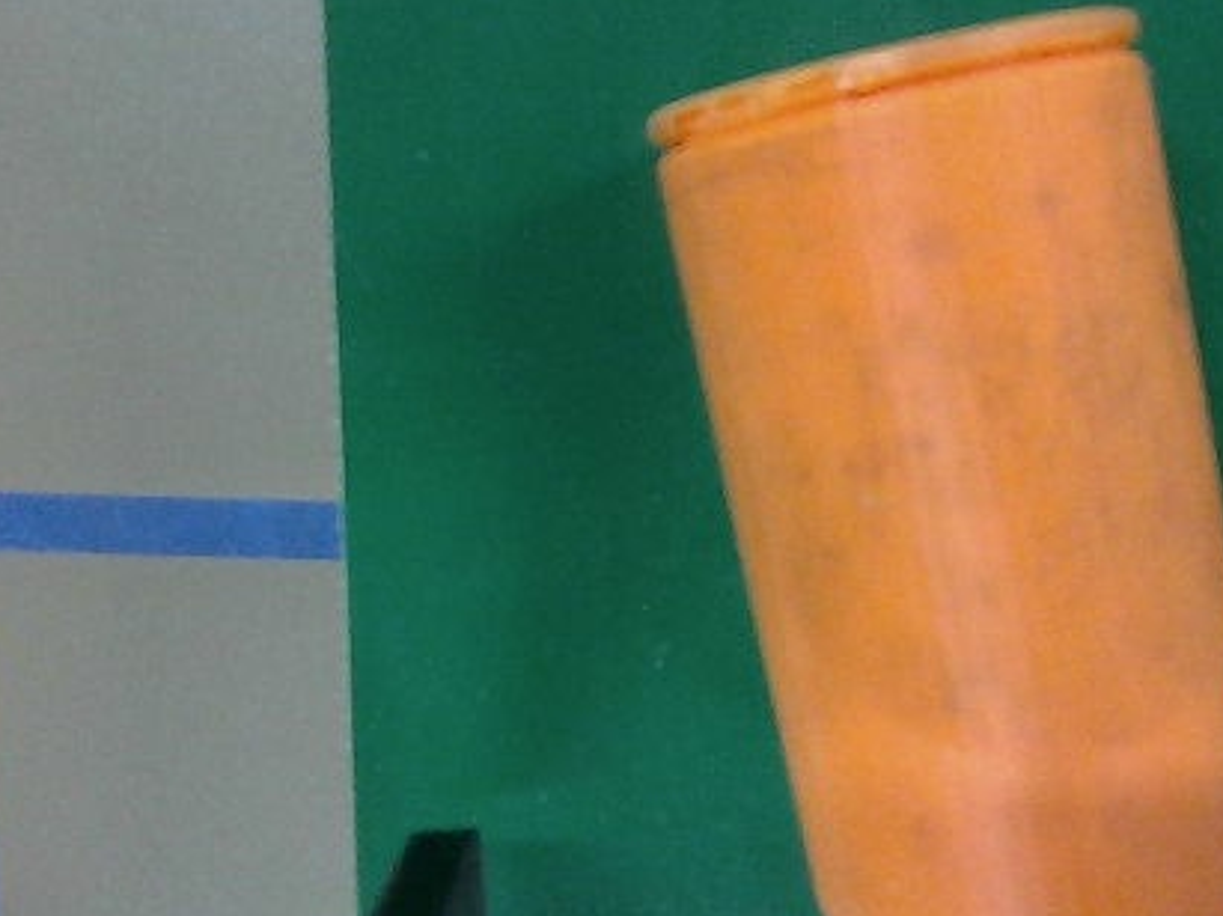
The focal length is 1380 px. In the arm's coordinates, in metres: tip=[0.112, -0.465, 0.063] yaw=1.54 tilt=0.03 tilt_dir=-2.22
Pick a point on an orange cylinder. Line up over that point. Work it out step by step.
Orange cylinder: pixel (926, 251)
Where the gripper would land: (845, 869)
Offset right in the image: about 0.006 m
Offset up in the image: about 0.071 m
Image right, in the arm's axes = (cos(yaw), sin(yaw)) = (cos(1.54), sin(1.54)) = (0.031, 1.000)
Image up, in the arm's axes = (-sin(yaw), cos(yaw)) = (-1.000, 0.031)
Move = offset right * image right + offset up * image up = 0.006 * (0.031, 1.000) + 0.071 * (-1.000, 0.031) = (-0.071, 0.008) m
Target = tip + move = (0.112, -0.465) + (-0.071, 0.008) = (0.041, -0.457) m
Length of the move = sqrt((-0.071)^2 + 0.008^2) = 0.071 m
Lined up to begin with (within 0.02 m)? 0.071 >= 0.02, so no
